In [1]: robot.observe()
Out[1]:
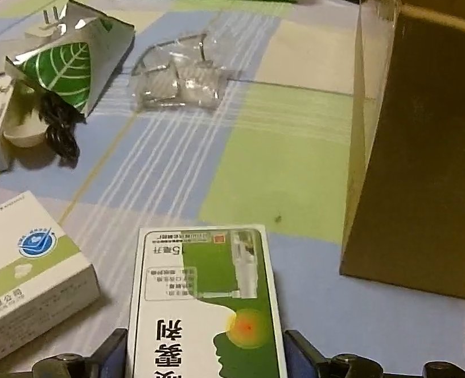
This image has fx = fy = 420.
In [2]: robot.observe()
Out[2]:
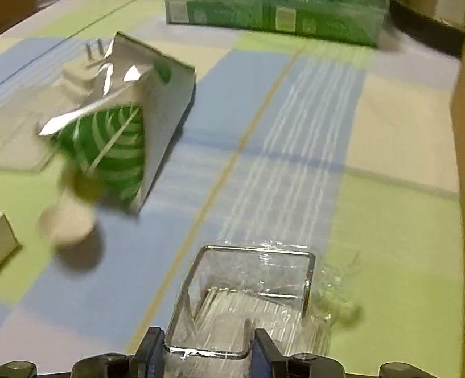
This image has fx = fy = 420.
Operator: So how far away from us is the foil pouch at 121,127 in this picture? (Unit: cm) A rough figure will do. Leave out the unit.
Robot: 26
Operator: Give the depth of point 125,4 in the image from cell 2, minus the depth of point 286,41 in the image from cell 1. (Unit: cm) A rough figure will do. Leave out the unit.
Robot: 16
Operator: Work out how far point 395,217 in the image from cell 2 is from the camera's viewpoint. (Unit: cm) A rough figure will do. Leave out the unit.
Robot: 25
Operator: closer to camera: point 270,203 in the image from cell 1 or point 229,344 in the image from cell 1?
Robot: point 229,344 in the image from cell 1
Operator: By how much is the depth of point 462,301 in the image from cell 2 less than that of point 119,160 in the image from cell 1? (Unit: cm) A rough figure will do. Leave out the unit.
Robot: 7
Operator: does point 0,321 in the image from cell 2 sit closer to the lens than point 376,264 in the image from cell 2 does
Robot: Yes
